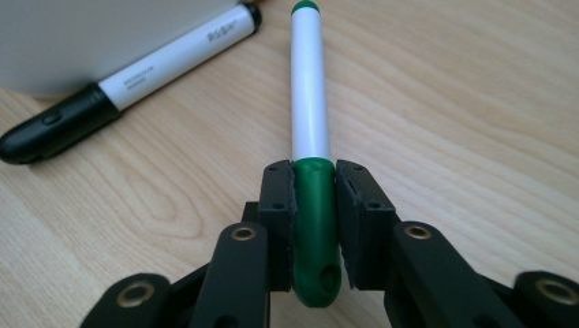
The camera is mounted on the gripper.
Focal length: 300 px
line length pixel (273, 36) to pixel (141, 159) (metres): 0.096
pixel (383, 108) camera range (metres): 0.145
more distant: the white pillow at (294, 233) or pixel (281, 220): no white pillow in view
black-capped white marker (x, y): (129, 77)
